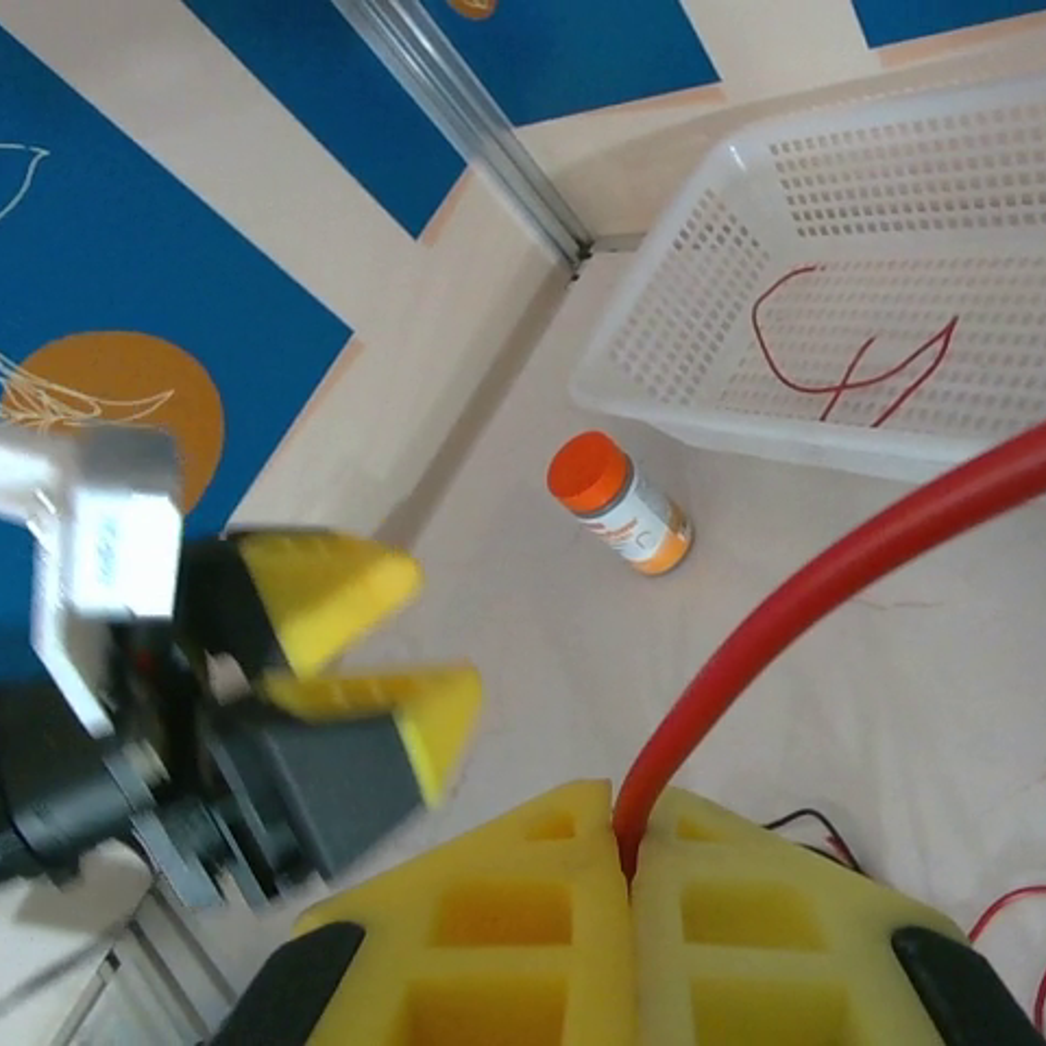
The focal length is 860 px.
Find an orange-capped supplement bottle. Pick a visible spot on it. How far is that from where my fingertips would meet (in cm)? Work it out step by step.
Where the fingertips would meet: at (629, 829), depth ≈ 9.4 cm
Orange-capped supplement bottle: at (593, 478), depth ≈ 53.1 cm
Ahead = object depth − fingertip depth = 53.1 − 9.4 = 43.7 cm
Right of the fingertips ≈ -1.6 cm
Down from the fingertips ≈ -6.1 cm
Total distance = √(ahead² + right² + down²) = √(43.7² + (-1.6)² + (-6.1)²) = 44.2 cm
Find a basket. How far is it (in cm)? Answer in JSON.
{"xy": [1005, 219], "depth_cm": 56.7}
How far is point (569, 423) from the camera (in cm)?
75.0
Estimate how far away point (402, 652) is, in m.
0.716
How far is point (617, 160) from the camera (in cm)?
79.0
